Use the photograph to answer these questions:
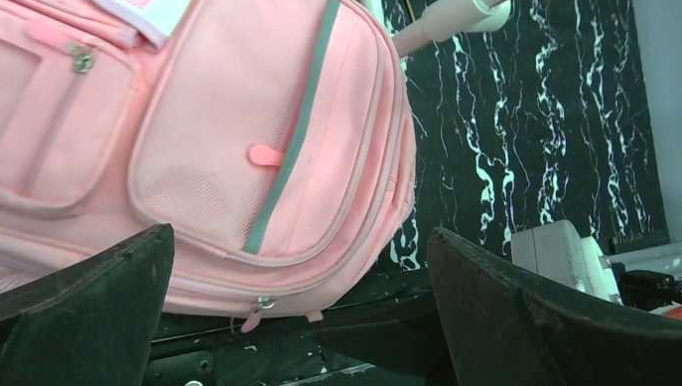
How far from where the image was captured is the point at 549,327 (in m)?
0.08

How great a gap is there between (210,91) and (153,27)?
0.187 feet

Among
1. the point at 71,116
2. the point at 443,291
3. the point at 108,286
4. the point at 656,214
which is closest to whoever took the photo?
the point at 108,286

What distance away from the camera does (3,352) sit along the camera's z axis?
63 mm

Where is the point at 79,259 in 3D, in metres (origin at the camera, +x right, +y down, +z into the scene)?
(-0.163, 0.042, 0.255)

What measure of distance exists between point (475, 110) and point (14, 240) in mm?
514

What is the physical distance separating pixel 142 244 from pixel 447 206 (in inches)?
17.97

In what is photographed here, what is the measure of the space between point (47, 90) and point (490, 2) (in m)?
0.32

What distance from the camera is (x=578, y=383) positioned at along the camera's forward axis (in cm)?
7.2

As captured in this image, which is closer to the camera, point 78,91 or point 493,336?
point 493,336

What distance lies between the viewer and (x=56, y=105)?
0.790ft

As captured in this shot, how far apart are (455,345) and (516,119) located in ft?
1.77

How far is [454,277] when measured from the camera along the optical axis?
0.416 ft

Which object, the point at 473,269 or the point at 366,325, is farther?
the point at 366,325

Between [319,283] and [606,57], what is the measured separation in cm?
65.4

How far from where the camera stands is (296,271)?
0.30 metres

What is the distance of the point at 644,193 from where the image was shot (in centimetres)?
72.2

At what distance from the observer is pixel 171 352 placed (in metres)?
0.38

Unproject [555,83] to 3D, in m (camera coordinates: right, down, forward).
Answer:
(0.311, -0.160, 0.648)

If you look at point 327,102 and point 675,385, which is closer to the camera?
point 675,385

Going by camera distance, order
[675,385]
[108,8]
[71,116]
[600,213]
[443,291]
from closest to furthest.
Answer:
[675,385] < [443,291] < [71,116] < [108,8] < [600,213]

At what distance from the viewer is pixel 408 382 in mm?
489

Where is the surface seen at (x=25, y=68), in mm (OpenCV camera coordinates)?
(-192, -75, 242)
